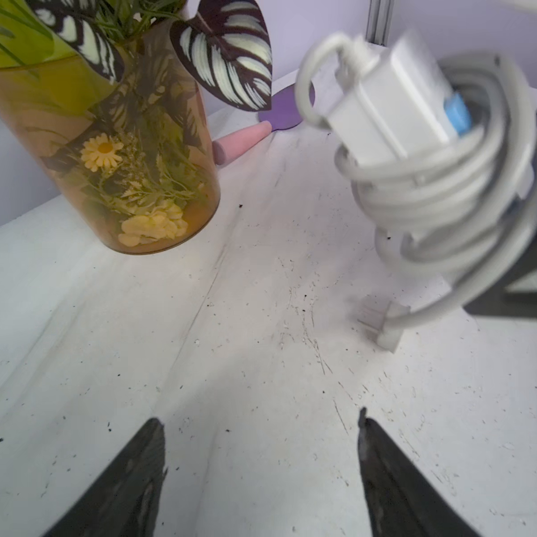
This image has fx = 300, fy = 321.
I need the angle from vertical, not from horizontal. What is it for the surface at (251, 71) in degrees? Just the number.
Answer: 25
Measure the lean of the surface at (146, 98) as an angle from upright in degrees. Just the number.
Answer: 6
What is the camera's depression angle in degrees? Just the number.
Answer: 53
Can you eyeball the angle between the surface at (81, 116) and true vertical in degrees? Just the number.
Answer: 5
